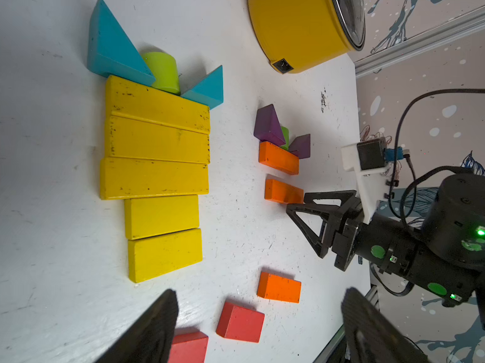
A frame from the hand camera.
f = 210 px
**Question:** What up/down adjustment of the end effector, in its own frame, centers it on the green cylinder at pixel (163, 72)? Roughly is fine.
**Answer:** 3in up

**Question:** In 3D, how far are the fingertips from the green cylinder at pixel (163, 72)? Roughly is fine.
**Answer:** 7in

